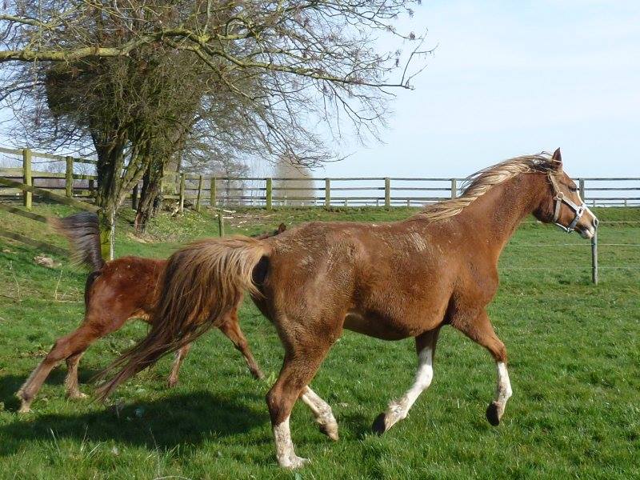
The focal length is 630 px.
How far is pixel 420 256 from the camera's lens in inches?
200

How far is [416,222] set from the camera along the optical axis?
5.41m

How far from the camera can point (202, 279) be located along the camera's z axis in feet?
15.4

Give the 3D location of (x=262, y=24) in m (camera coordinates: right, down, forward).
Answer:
(-0.94, -3.56, 10.45)

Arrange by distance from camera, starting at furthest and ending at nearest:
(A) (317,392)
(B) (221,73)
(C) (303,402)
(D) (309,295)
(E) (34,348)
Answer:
(B) (221,73), (E) (34,348), (A) (317,392), (C) (303,402), (D) (309,295)

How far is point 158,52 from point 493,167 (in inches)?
331

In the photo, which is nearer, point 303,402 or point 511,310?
point 303,402

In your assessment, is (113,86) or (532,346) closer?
(532,346)

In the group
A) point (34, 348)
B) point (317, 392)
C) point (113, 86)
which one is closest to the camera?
point (317, 392)

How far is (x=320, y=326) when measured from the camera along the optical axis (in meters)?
4.63

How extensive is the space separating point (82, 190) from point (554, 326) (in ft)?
62.9

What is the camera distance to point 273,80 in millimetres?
12641

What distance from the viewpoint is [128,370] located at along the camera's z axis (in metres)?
4.73

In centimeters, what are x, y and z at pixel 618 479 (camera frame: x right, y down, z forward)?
(197, 158, 417)

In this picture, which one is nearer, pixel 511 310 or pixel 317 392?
pixel 317 392

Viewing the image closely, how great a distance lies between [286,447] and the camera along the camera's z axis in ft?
14.8

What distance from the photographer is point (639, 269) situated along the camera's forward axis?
16.5 m

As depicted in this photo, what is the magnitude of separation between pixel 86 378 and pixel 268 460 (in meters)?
3.39

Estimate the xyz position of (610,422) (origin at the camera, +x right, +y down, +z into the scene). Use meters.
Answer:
(2.46, 1.55, 5.38)

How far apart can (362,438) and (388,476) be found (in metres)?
0.84

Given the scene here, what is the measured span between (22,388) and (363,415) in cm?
323

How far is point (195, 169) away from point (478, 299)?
867 inches

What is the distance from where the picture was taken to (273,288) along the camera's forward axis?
184 inches
